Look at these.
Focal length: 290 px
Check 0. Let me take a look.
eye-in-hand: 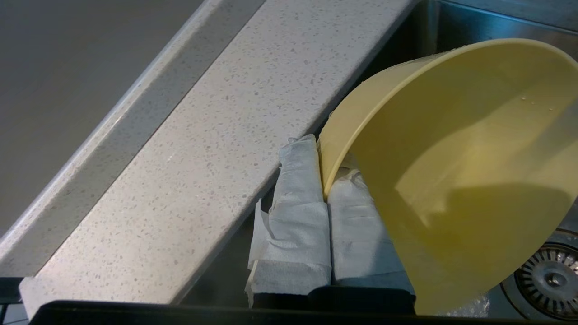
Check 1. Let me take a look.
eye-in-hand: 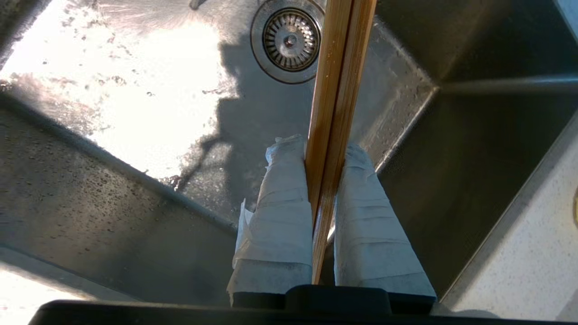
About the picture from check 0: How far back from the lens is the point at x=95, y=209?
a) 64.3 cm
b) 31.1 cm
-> b
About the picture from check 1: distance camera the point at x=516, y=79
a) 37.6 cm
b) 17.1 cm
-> a
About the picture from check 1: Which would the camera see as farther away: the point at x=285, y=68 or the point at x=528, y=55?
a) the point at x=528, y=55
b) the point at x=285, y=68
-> b
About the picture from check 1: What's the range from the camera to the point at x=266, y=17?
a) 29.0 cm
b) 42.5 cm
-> b
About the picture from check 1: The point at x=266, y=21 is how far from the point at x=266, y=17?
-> 0.7 cm
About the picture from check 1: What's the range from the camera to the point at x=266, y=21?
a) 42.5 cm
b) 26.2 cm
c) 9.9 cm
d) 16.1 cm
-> a
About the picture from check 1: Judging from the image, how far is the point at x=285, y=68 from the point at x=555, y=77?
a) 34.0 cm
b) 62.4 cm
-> a
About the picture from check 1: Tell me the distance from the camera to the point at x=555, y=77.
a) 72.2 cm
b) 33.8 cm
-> b
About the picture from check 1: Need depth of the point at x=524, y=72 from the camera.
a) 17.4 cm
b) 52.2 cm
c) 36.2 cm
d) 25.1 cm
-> c
